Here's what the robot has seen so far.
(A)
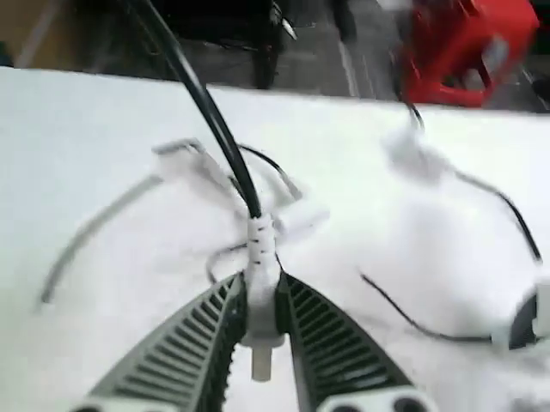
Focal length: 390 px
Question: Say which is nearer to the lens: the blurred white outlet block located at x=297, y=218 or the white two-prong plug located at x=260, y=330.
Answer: The white two-prong plug.

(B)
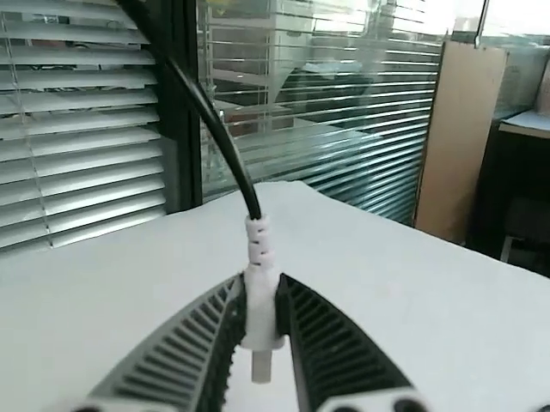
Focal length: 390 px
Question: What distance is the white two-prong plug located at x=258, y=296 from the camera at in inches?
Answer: 4.9 in.

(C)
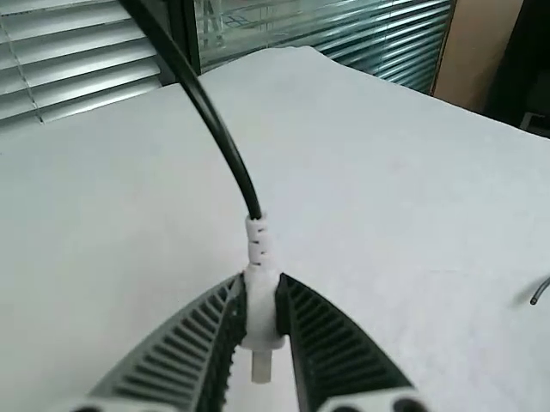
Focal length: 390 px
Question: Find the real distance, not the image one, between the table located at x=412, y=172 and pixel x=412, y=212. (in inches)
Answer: 2.2 in.

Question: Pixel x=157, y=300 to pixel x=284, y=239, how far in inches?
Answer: 3.7 in.

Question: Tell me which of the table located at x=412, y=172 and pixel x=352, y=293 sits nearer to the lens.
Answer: Pixel x=352, y=293.

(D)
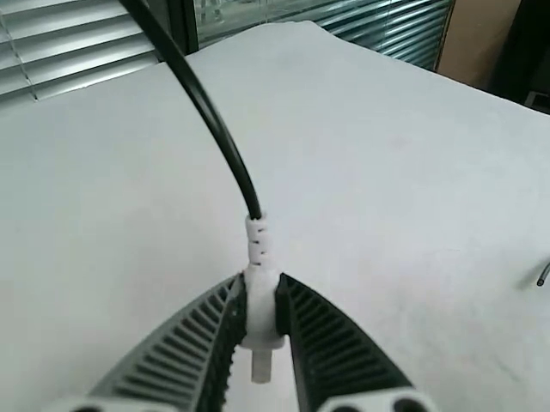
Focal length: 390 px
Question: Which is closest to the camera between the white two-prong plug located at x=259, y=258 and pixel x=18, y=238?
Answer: The white two-prong plug located at x=259, y=258.

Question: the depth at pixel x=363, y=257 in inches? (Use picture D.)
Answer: 9.9 in.

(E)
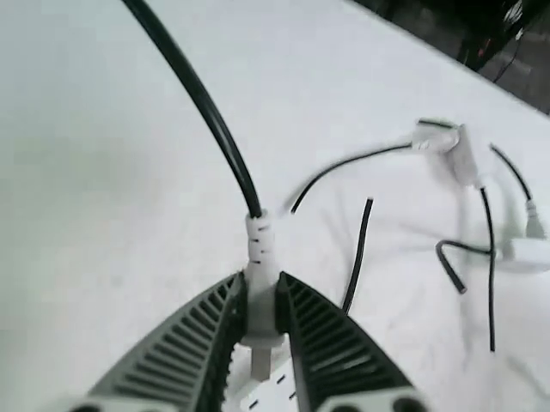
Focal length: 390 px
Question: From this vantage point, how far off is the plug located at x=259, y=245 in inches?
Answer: 4.8 in.

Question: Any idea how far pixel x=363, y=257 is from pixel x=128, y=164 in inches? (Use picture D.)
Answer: 7.9 in.

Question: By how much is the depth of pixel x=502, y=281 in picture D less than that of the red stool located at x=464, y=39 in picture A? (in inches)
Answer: 43.9 in.

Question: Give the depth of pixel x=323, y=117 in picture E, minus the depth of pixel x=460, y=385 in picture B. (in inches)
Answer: 2.7 in.

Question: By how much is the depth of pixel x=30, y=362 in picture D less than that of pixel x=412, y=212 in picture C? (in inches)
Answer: 4.0 in.

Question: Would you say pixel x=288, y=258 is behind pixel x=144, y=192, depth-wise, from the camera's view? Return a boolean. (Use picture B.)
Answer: False

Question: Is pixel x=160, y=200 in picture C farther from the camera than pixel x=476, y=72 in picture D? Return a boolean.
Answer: False

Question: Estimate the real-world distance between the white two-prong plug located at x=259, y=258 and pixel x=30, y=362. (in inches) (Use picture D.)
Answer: 6.2 in.

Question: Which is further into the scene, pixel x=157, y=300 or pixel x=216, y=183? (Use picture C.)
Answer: Pixel x=216, y=183.

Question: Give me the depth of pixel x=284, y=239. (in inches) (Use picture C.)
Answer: 10.8 in.

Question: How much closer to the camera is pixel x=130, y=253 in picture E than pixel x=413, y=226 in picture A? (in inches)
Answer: 4.3 in.

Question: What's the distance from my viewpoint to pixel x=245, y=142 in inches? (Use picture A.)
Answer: 15.6 in.

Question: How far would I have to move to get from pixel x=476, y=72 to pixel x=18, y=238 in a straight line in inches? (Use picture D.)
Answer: 52.6 in.

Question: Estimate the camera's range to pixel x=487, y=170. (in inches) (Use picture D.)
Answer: 12.8 in.

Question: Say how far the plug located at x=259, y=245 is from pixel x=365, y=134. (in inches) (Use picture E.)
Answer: 9.9 in.

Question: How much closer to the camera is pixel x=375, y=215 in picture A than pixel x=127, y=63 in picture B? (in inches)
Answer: 4.8 in.

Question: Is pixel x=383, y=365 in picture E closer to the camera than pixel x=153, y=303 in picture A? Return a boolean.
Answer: True

